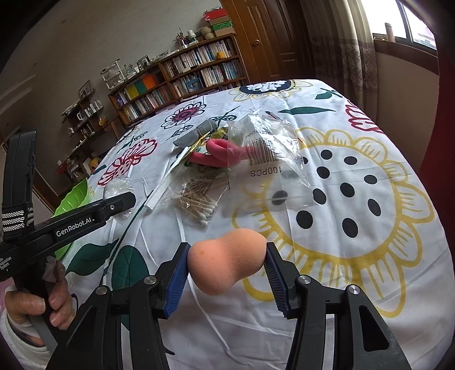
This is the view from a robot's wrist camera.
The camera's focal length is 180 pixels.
> Tell me the width of the peach gourd-shaped sponge at <218, 262> in the real world. I need it in meters.
roughly 0.030 m
> What is the distance between the camera and the peach gourd-shaped sponge at <218, 262>? I need it in meters.
roughly 0.097 m
